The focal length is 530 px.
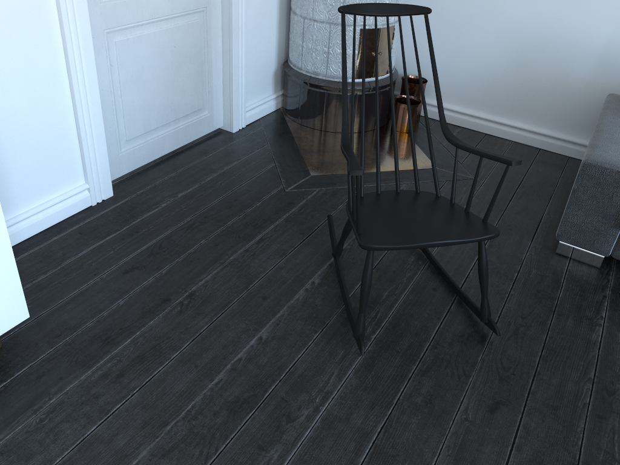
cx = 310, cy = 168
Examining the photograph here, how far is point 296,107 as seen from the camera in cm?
346

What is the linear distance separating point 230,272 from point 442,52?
7.08ft

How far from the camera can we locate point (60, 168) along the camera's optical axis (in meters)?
2.33

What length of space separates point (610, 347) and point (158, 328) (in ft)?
5.35

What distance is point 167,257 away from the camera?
2.22 m

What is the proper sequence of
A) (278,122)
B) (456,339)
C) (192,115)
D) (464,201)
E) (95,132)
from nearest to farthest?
(456,339), (95,132), (464,201), (192,115), (278,122)

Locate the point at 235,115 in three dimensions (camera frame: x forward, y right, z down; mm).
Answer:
(3270, -459, -325)

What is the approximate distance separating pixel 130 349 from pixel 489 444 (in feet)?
3.85

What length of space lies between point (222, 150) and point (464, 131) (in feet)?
5.29

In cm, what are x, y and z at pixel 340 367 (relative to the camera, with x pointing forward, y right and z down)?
(179, 10, 66)

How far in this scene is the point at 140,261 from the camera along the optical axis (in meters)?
2.19

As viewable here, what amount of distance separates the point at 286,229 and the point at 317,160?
2.30ft

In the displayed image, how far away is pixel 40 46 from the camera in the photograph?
6.82 feet

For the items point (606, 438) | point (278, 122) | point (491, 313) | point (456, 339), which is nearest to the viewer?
point (606, 438)

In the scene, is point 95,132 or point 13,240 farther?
point 95,132

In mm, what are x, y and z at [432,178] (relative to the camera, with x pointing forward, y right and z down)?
(2966, 679, 52)

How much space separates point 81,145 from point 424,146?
1.97 meters

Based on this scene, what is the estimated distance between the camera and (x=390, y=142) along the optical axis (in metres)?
3.33

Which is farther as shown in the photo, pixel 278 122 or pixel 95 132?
pixel 278 122

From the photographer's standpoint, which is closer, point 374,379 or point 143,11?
point 374,379

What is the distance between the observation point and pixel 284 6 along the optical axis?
11.2ft

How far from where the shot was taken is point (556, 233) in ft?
7.79

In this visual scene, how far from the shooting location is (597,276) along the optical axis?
90.5 inches
